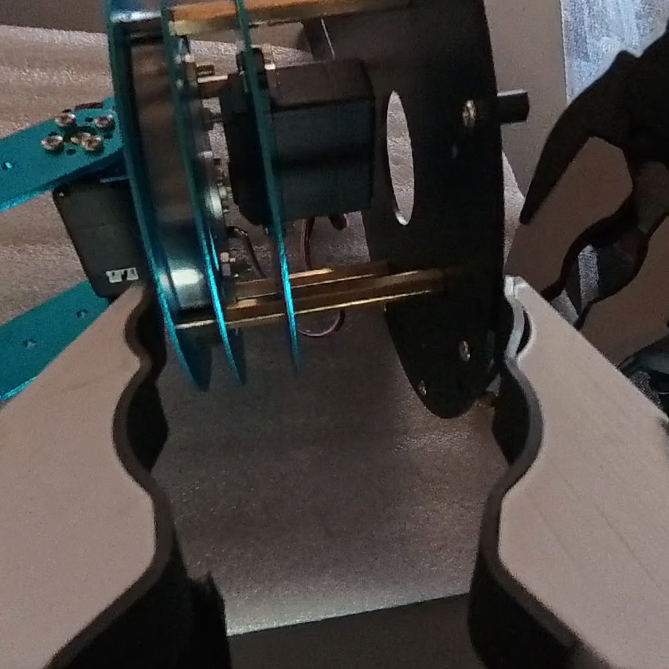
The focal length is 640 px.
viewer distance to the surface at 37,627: 0.065 m
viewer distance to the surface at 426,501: 0.220 m
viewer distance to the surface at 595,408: 0.094 m
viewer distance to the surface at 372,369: 0.245 m
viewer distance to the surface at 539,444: 0.088 m
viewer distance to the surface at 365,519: 0.213 m
